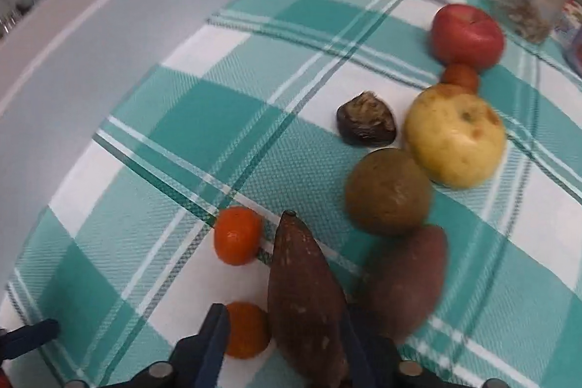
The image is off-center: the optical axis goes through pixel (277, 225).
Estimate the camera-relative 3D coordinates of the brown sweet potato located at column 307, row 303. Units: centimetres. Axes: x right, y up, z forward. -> (1.1, -3.1, 13.5)
